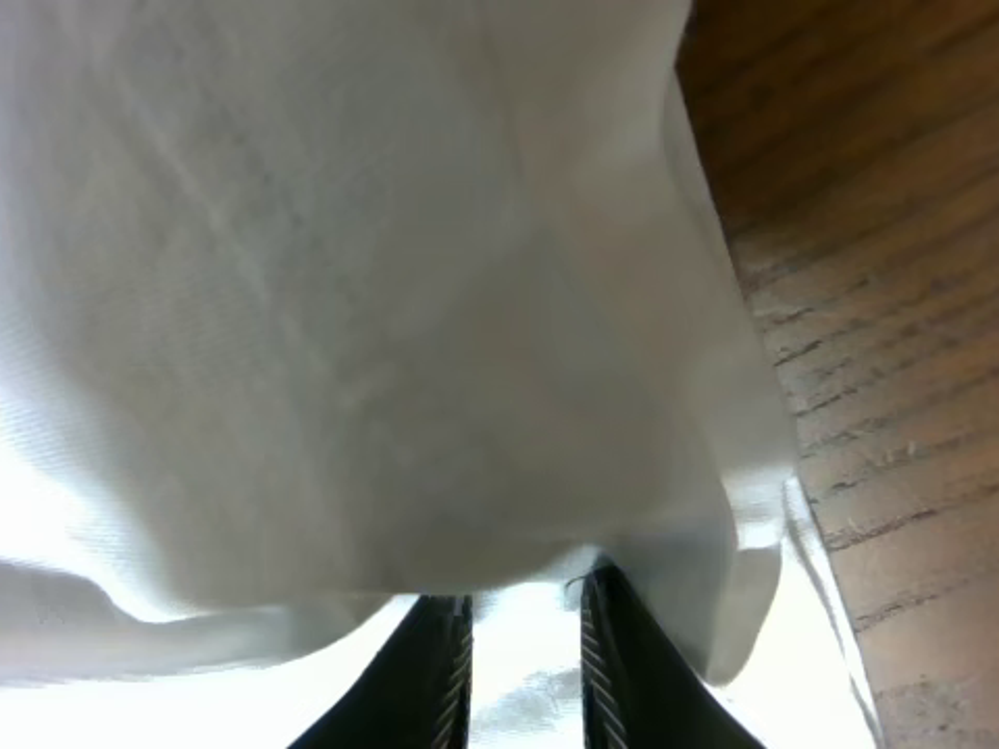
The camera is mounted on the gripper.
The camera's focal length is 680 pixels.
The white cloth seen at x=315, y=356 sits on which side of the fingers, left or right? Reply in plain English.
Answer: The white cloth seen at x=315, y=356 lies to the gripper's left.
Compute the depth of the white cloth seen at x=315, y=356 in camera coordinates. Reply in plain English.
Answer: Looking through the camera, the white cloth seen at x=315, y=356 is about 7.8 centimeters away.
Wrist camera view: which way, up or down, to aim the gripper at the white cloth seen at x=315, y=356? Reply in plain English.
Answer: To point right at the white cloth seen at x=315, y=356, the image-frame shift for the gripper is up.
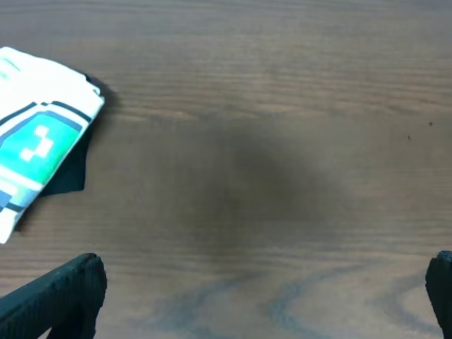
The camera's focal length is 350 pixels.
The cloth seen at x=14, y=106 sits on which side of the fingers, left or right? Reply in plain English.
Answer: The cloth seen at x=14, y=106 lies to the gripper's left.
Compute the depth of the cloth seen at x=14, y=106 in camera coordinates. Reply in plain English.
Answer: Looking through the camera, the cloth seen at x=14, y=106 is about 33.1 centimeters away.
